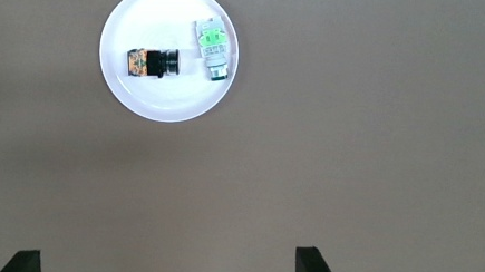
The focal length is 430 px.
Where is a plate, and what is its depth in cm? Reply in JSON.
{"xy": [166, 102], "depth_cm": 60.0}
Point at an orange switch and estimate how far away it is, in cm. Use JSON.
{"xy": [151, 62], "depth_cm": 56.2}
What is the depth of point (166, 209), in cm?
63.2
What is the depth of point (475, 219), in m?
0.64
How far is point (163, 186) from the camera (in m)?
0.62
